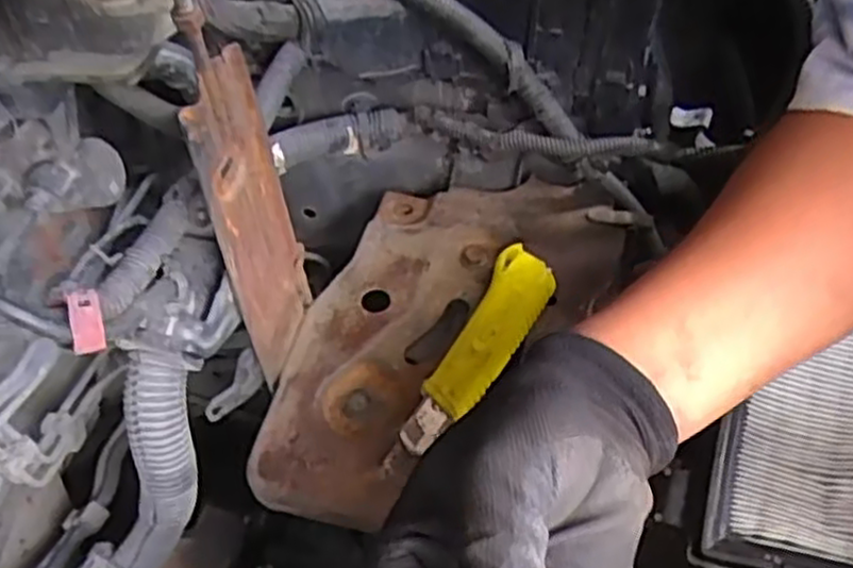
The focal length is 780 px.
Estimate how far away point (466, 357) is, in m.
0.427
